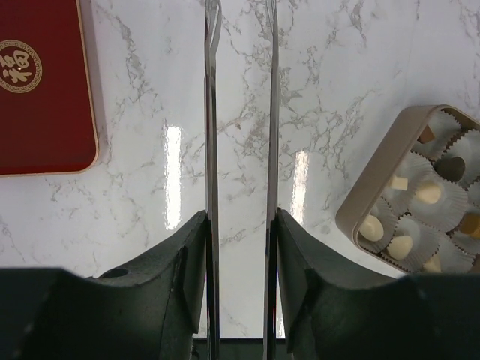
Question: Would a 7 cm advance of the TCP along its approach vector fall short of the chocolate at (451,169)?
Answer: yes

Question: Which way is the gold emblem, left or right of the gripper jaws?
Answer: left

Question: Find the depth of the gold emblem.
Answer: 32.3 cm

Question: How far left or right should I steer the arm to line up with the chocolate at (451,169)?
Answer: 25.6 cm to the right

